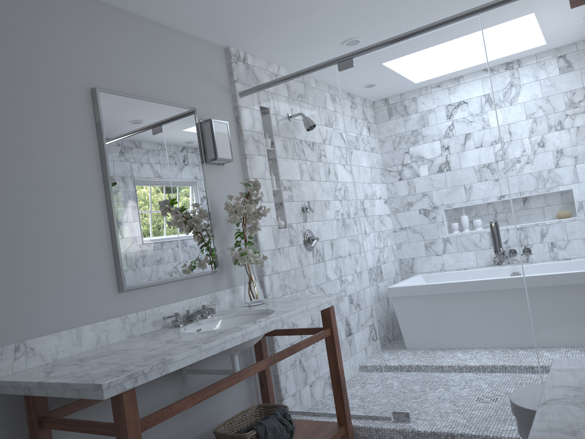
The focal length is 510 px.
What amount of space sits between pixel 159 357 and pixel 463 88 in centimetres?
664

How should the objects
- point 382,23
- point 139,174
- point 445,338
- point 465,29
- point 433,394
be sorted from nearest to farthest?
1. point 139,174
2. point 382,23
3. point 433,394
4. point 445,338
5. point 465,29

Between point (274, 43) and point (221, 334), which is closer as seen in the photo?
point (221, 334)

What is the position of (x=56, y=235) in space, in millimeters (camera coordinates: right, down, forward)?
(-1004, 67, 2158)

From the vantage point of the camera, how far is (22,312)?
1.99 meters

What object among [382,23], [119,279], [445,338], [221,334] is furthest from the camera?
[445,338]

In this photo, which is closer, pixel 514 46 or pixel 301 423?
pixel 301 423

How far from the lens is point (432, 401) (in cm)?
465

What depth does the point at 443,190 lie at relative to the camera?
682cm

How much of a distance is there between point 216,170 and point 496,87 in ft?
17.6

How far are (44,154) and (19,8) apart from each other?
2.09 ft

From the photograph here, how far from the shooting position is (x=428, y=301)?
576 cm

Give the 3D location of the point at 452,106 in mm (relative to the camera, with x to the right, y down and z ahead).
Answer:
(2290, -1621, 7241)

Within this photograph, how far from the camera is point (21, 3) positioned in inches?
85.9

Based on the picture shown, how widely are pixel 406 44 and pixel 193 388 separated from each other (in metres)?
5.69

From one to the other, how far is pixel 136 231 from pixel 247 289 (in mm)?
760

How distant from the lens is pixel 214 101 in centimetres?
320

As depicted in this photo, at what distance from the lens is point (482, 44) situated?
23.7 feet

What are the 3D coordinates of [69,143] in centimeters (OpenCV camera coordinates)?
(-100, -34, 228)

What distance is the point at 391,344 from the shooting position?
6191 mm

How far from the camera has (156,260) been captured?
2567 millimetres

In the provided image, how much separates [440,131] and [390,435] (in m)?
5.25

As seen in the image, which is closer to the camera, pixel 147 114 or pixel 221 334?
pixel 221 334
